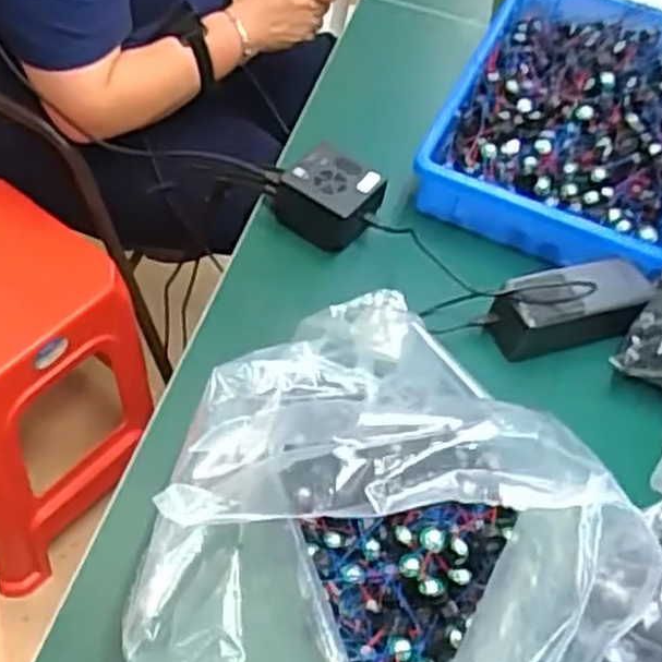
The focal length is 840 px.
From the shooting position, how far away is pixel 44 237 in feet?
3.76

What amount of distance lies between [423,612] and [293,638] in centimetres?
9.3

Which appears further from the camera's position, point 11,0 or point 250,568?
point 11,0

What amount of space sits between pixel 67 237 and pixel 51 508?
39.4 centimetres

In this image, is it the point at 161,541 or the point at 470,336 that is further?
the point at 470,336

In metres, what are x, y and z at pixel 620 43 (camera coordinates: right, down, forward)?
(0.286, -0.284, 0.981)

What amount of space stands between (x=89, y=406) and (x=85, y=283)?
46.8cm

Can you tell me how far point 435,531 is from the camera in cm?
56.3

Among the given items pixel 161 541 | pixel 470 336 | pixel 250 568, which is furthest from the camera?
pixel 470 336

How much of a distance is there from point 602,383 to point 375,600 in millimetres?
320

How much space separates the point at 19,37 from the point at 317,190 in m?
0.46

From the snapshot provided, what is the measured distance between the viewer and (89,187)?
1173 mm

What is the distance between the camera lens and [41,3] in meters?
0.96

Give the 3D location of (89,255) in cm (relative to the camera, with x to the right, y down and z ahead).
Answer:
(-33.3, -9.8, 113.8)

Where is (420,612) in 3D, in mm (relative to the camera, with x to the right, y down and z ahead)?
(59, 192, 556)

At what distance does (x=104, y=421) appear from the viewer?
1503 millimetres

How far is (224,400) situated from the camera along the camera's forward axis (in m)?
0.59

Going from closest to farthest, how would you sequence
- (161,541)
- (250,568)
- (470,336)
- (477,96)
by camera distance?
(161,541) < (250,568) < (470,336) < (477,96)

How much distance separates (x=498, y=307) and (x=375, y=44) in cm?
62.2

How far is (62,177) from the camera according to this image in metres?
1.17

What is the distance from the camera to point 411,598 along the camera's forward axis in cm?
56.3

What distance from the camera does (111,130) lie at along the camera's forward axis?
105.1cm
